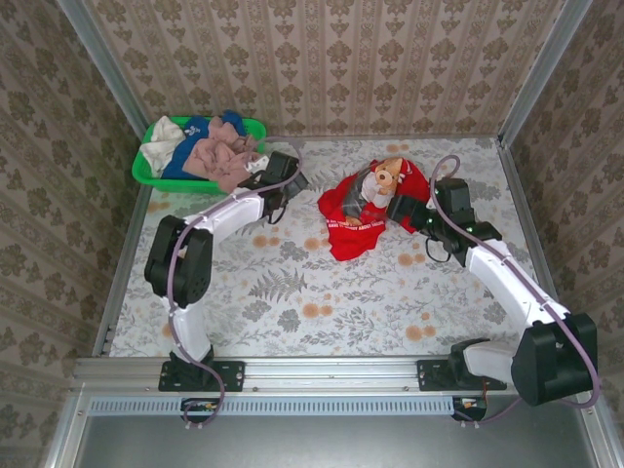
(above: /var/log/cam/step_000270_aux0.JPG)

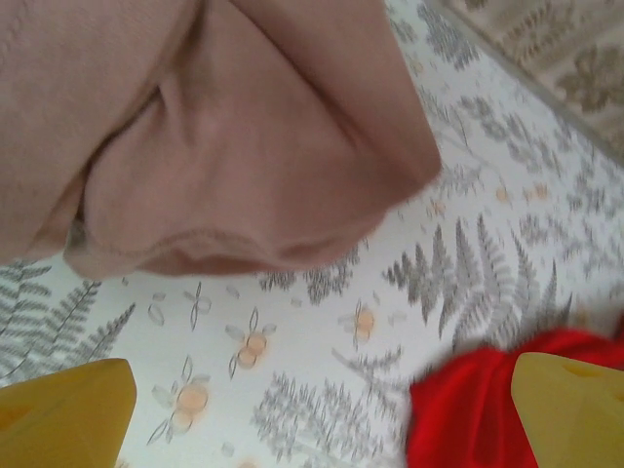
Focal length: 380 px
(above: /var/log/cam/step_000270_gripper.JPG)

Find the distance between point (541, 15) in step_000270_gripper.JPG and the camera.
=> ~28.8 cm
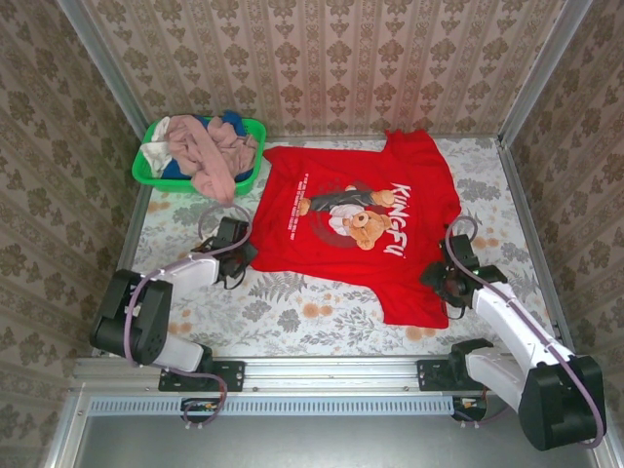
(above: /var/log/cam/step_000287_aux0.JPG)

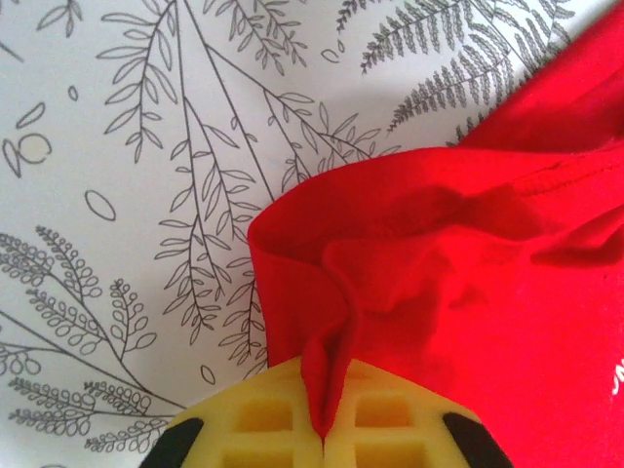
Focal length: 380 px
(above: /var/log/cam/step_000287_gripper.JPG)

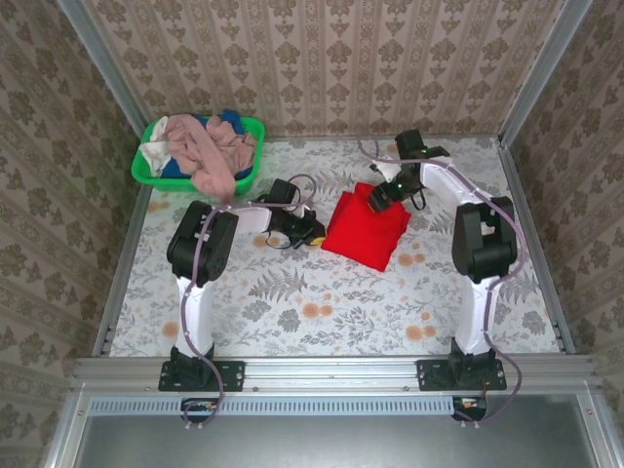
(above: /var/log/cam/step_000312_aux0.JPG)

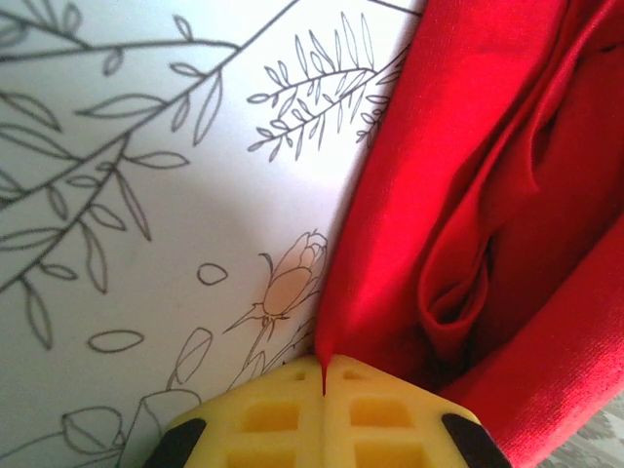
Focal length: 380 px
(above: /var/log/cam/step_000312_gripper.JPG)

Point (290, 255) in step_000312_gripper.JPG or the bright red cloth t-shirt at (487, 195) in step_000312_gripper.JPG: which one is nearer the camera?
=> Point (290, 255) in step_000312_gripper.JPG
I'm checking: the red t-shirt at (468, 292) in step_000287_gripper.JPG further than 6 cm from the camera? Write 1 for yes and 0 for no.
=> 1
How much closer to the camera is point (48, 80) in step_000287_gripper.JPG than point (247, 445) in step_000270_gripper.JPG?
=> 9.7 cm
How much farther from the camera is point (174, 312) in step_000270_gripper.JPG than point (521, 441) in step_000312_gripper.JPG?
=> 8.8 cm
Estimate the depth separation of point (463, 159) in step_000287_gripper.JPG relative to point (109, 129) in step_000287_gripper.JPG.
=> ~2.7 cm
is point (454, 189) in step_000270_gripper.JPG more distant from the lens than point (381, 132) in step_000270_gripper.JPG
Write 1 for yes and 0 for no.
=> 1
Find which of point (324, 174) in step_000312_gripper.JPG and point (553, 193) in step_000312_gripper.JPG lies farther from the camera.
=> Point (553, 193) in step_000312_gripper.JPG
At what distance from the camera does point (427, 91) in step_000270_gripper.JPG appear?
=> ~26.0 cm
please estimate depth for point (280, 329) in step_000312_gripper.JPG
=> ~7.9 cm
